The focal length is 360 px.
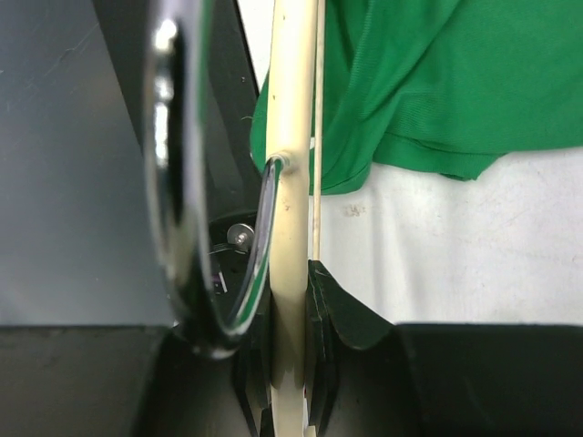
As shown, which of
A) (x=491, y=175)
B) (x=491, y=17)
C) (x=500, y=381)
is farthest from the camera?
(x=491, y=175)

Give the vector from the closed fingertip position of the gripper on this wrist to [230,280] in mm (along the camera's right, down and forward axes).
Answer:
(-53, 42, 195)

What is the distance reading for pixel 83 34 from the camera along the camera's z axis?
1.094ft

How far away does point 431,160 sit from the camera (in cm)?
25.4

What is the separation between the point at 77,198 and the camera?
39.9 cm

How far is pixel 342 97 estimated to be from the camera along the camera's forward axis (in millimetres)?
251

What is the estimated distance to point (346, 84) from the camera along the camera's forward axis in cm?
25.0

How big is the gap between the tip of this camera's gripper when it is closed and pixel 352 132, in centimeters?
15.0

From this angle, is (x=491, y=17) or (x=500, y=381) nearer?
(x=500, y=381)

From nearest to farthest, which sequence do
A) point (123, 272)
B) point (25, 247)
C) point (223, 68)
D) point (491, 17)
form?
1. point (491, 17)
2. point (223, 68)
3. point (123, 272)
4. point (25, 247)

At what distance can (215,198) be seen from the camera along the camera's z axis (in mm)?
340

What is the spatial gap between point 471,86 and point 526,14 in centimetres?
4.9

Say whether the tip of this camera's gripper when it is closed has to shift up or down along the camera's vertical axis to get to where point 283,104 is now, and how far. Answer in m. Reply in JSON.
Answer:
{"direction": "up", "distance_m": 0.051}

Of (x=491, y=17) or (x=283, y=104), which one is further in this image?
(x=491, y=17)

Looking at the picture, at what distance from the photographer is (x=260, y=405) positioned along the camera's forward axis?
0.083 metres

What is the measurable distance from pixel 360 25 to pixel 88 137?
0.289 m

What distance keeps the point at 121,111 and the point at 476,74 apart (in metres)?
0.307

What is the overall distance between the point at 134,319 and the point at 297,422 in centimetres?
37.7

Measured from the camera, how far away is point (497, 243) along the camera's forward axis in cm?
27.0

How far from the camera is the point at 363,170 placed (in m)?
0.270

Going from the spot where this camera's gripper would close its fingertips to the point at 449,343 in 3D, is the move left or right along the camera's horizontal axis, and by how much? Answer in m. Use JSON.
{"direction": "right", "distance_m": 0.017}

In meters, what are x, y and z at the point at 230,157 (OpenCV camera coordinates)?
(-0.053, -0.053, 0.323)

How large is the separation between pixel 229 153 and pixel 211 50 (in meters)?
0.086

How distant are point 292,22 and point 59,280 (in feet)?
1.572

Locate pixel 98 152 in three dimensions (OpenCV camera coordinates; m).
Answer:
(-0.198, -0.067, 0.370)

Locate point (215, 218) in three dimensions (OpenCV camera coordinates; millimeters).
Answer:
(-68, 2, 332)

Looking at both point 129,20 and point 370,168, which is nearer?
point 370,168
